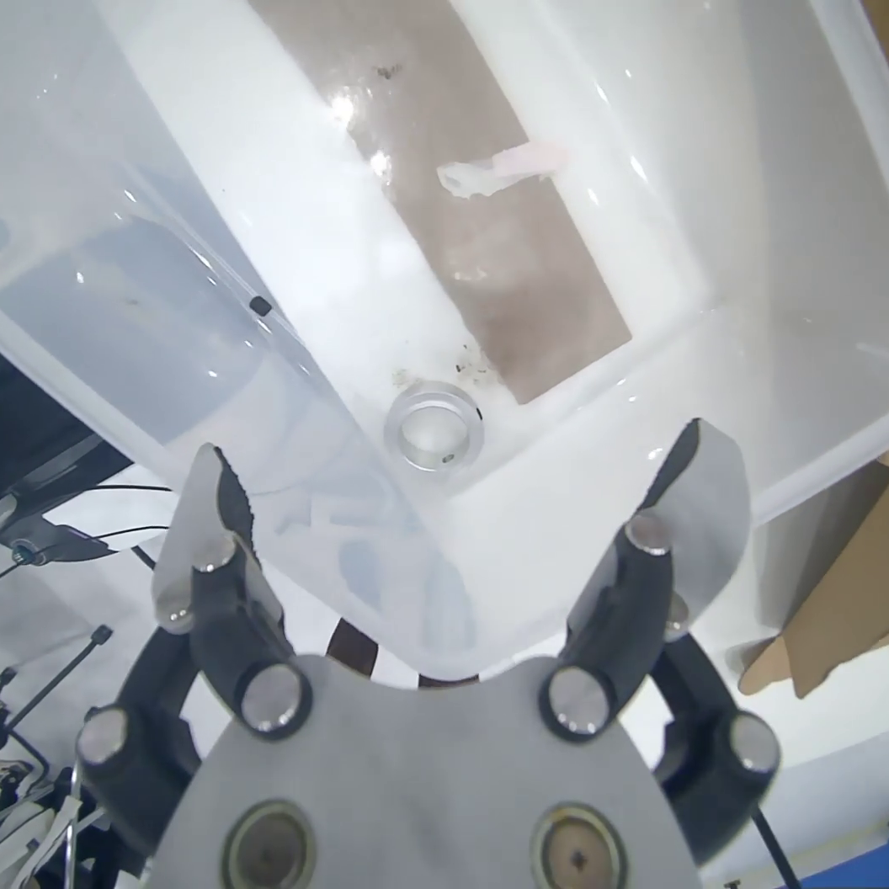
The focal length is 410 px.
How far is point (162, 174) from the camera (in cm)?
16.4
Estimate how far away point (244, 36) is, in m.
0.143
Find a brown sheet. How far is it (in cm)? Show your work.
Position in the image: (485, 251)
Edge pixels: (391, 202), (517, 118)
Size in pixels = √((517 − 391)² + (202 − 118)²) = 151 px
Actual size ≈ 5.9 cm
Depth = focal length × actual size / size in pixels = 410 × 5.9 / 151 = 16.0 cm
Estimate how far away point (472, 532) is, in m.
0.243
